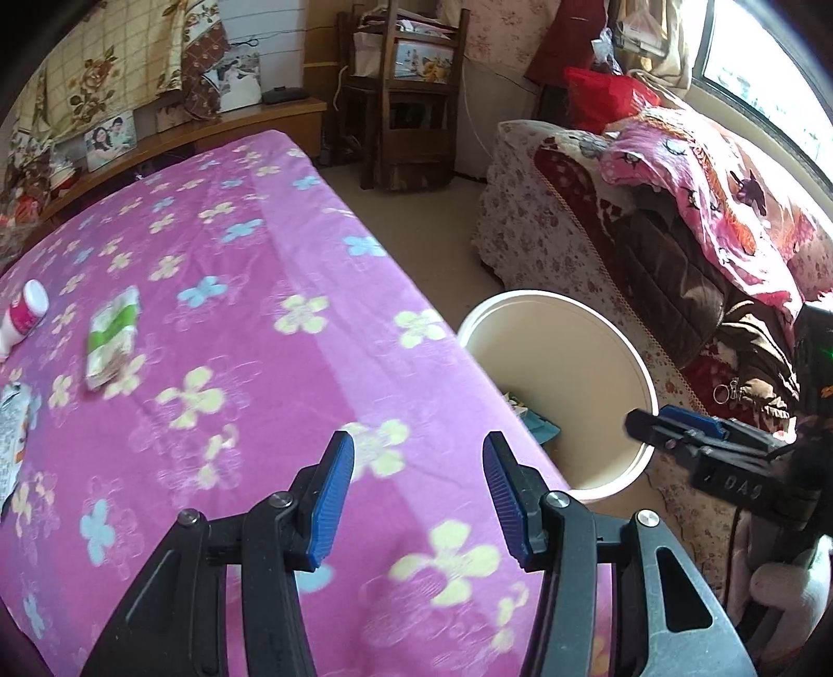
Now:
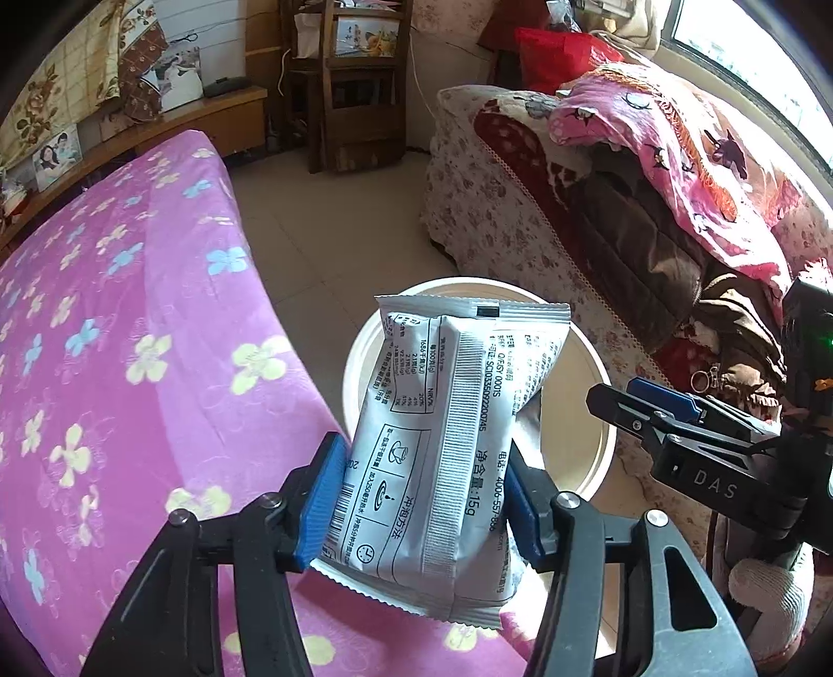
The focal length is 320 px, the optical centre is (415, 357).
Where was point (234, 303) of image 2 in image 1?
[385, 280]
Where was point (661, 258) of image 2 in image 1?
[691, 286]
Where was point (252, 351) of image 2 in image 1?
[412, 318]
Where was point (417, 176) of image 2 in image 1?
[467, 201]
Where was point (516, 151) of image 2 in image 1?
[571, 186]
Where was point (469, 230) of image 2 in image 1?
[520, 255]
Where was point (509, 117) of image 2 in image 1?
[565, 155]
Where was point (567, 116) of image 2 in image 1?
[617, 159]
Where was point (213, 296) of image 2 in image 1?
[361, 271]
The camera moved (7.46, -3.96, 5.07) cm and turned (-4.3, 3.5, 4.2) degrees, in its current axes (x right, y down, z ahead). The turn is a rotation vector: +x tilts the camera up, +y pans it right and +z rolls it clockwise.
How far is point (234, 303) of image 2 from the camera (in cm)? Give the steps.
Same point in image 1: (385, 280)
Lens distortion: too large to triangulate
Estimated depth ≈ 18.1 cm
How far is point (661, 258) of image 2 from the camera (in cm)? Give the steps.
Same point in image 1: (691, 286)
Lens distortion: too large to triangulate
Estimated depth ≈ 35.0 cm
